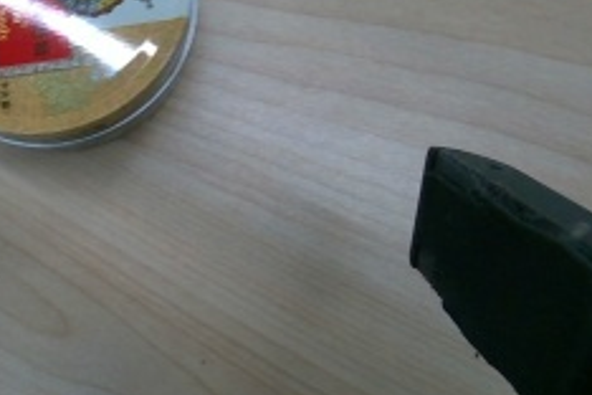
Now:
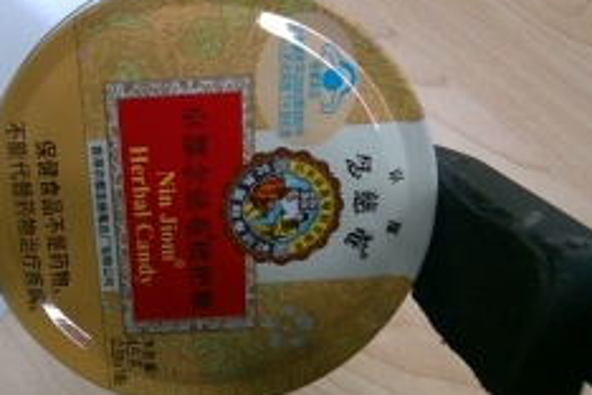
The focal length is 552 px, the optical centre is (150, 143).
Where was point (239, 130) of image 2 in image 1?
moved
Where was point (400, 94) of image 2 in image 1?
moved
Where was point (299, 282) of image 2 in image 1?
moved
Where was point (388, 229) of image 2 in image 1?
moved
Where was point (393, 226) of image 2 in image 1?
moved
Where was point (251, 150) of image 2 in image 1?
moved
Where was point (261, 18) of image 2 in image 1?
moved
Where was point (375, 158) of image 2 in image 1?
moved
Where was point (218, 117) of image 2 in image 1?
moved
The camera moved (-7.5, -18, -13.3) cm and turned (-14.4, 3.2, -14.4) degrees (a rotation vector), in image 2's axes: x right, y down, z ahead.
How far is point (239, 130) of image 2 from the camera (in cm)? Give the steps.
Same point in image 1: it moved, so can't triangulate
Estimated depth ≈ 7.8 cm
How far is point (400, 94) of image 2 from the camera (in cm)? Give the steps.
Same point in image 1: it moved, so can't triangulate
Estimated depth ≈ 7.7 cm
